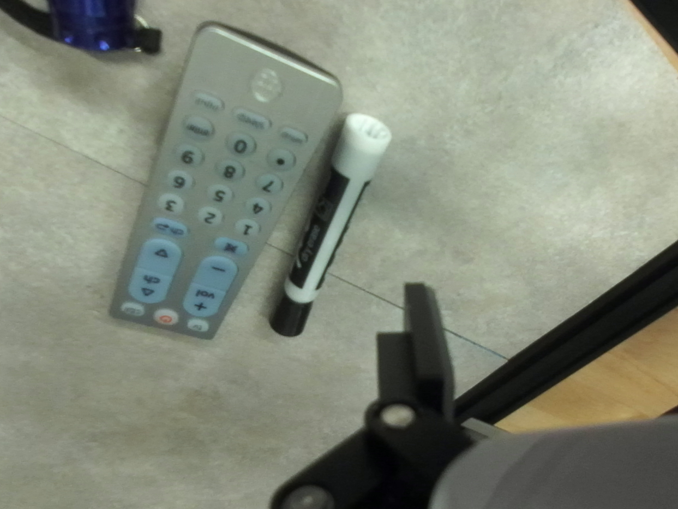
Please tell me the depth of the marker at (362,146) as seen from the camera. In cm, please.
It's roughly 21.7 centimetres from the lens.
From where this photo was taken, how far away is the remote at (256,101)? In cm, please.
Depth: 18.9 centimetres.
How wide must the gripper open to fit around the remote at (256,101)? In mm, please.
About 47 millimetres, judging by the image.
